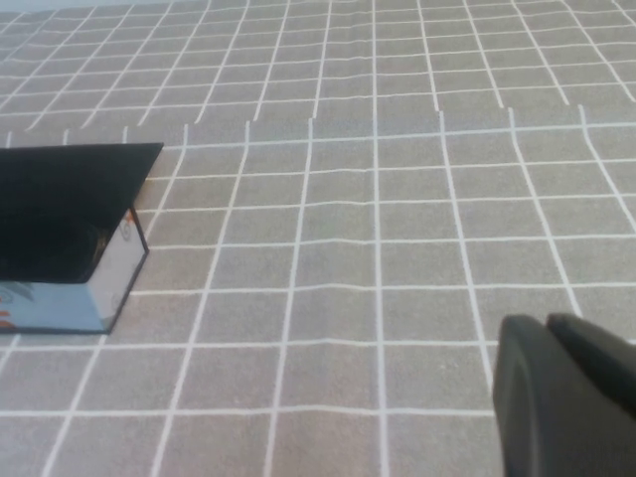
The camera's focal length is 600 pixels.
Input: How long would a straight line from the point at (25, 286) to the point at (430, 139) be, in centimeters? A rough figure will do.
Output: 28 centimetres
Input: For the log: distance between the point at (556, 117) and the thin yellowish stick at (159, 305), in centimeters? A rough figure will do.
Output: Thin yellowish stick not visible
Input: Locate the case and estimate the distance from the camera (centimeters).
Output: (61, 214), 34 centimetres
